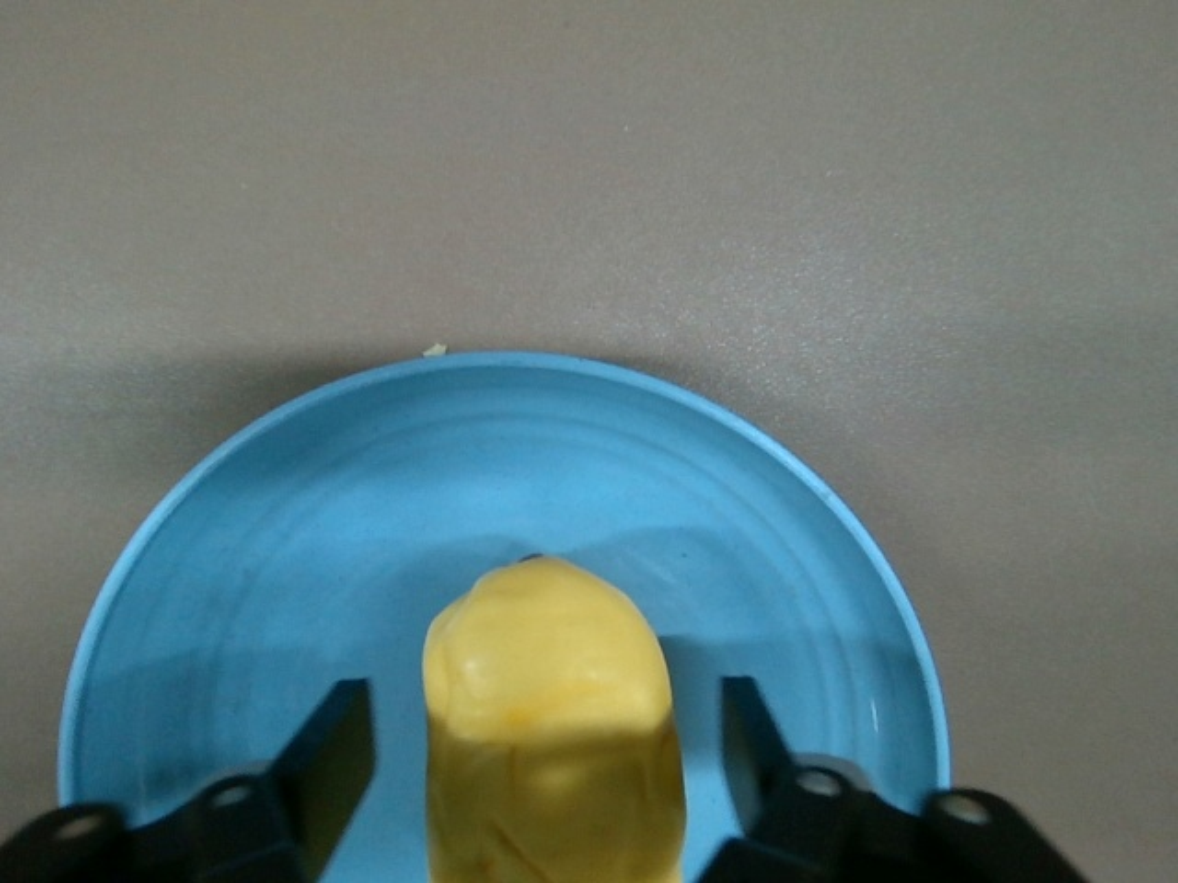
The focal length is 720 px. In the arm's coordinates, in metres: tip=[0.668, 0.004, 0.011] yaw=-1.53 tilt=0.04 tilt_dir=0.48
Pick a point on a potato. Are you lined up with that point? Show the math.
Potato: at (551, 718)
Going straight down, the gripper lands at: (546, 703)
Offset right in the image ≈ 0.005 m
Offset up in the image ≈ 0.016 m, ignoring height (the point only appears below the landing spot because of the viewpoint)
Image right, in the arm's axes = (cos(yaw), sin(yaw)) = (cos(-1.53), sin(-1.53)) = (0.041, -0.999)
Image up, in the arm's axes = (-sin(yaw), cos(yaw)) = (0.999, 0.041)
Move = offset right × image right + offset up × image up = 0.005 × (0.041, -0.999) + 0.016 × (0.999, 0.041) = (0.016, -0.004) m
Target = tip + move = (0.668, 0.004) + (0.016, -0.004) = (0.684, 0.000) m
Length of the move = √(0.016² + (-0.004)²) = 0.016 m
Lined up (within 0.02 m)? 0.016 < 0.02, so yes
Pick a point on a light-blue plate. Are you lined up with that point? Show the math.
Light-blue plate: at (278, 536)
Going straight down, the gripper lands at: (546, 703)
Offset right in the image ≈ -0.060 m
Offset up in the image ≈ 0.039 m
Image right, in the arm's axes = (cos(yaw), sin(yaw)) = (cos(-1.53), sin(-1.53)) = (0.041, -0.999)
Image up, in the arm's axes = (-sin(yaw), cos(yaw)) = (0.999, 0.041)
Move = offset right × image right + offset up × image up = -0.060 × (0.041, -0.999) + 0.039 × (0.999, 0.041) = (0.037, 0.062) m
Target = tip + move = (0.668, 0.004) + (0.037, 0.062) = (0.705, 0.066) m
Length of the move = √(0.037² + 0.062²) = 0.072 m
Lined up (within 0.02 m)? 0.072 ≥ 0.02, so no
